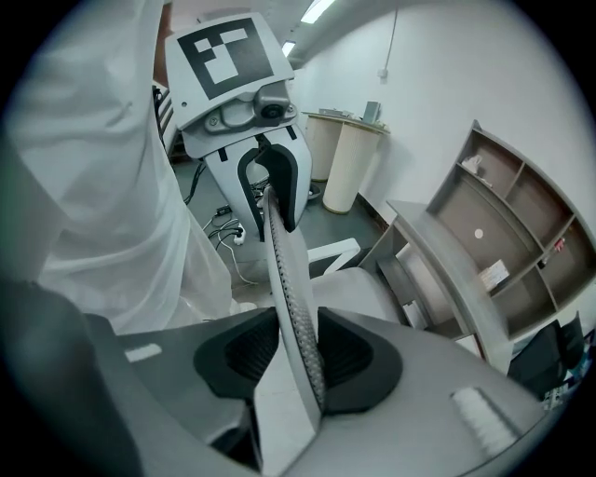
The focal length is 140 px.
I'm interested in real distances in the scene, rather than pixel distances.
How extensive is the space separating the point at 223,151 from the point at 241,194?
0.04 m

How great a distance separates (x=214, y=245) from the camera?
0.84 metres

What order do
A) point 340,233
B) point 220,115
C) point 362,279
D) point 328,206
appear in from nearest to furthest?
point 220,115 < point 362,279 < point 340,233 < point 328,206

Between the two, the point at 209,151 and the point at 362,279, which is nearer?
the point at 209,151

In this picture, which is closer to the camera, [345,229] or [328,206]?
[345,229]

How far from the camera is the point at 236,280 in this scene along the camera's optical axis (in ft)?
2.91

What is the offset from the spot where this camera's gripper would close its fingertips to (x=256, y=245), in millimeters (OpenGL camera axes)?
(-257, 2, -781)

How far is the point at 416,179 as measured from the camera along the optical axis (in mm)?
816

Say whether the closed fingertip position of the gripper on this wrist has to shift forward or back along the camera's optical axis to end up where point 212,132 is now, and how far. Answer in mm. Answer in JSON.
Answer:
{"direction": "back", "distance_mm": 26}

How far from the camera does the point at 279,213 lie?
0.15m

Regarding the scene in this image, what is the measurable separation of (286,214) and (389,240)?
88.6cm

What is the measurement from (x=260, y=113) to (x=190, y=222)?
38.4 cm

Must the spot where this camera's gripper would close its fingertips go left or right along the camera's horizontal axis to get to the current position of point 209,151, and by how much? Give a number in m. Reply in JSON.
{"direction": "left", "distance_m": 0.060}

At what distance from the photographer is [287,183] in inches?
5.46

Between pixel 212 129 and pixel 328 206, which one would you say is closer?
pixel 212 129

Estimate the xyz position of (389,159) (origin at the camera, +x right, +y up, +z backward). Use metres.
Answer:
(0.804, 0.679, -1.013)

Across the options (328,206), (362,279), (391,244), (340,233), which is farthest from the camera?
(328,206)

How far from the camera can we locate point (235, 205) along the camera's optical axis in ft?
0.38

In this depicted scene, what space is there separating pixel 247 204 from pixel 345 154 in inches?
42.69

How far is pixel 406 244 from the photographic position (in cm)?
94.3

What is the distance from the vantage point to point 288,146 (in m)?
0.12

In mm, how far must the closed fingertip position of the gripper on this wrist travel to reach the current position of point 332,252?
472

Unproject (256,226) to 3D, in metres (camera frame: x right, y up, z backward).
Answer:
(-0.038, 0.010, -0.127)

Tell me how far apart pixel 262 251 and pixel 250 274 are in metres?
0.18

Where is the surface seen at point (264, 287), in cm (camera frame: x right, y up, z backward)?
(-24.3, -36.3, -98.0)

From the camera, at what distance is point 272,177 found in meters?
0.16

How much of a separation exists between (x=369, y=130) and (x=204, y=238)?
3.656 feet
